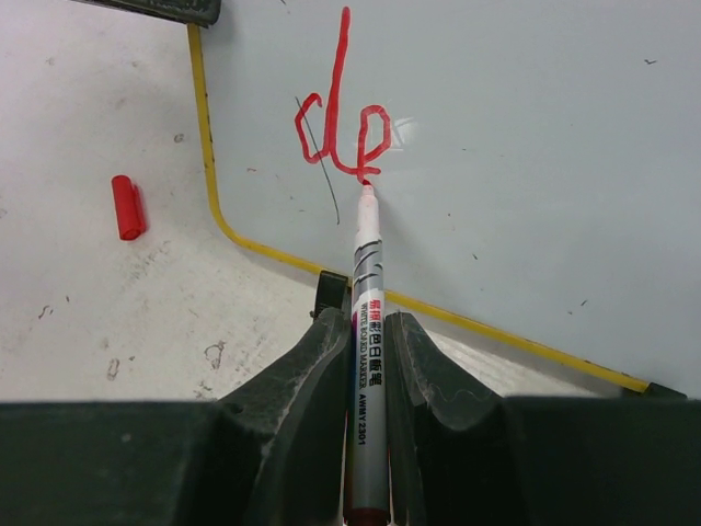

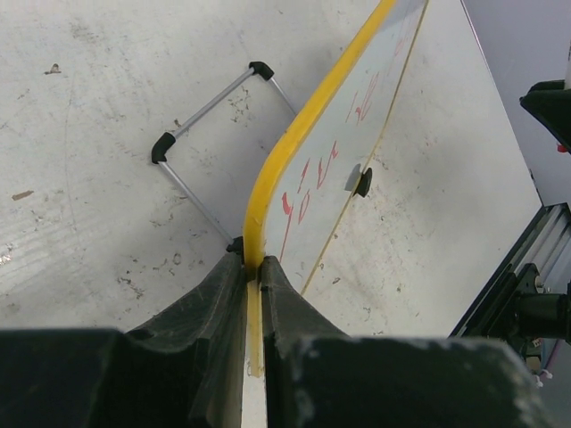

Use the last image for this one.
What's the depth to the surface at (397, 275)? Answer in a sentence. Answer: The camera is 0.446 m from the surface at (397, 275).
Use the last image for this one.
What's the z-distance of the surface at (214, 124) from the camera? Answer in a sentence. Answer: That's 0.333 m.
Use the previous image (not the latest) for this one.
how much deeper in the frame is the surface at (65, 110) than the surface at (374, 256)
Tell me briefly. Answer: Roughly 0.178 m farther from the camera.
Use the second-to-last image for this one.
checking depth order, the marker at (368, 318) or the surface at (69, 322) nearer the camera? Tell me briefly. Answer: The marker at (368, 318), it seems.
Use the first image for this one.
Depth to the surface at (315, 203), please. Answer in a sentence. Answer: The surface at (315, 203) sits about 0.213 m away.
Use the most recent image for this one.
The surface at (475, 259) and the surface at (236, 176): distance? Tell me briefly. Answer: Roughly 0.389 m in a straight line.
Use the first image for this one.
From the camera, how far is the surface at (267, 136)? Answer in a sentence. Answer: I'd estimate 0.205 m.
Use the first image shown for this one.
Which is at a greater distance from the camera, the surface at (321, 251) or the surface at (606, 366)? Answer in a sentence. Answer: The surface at (321, 251) is the more distant one.
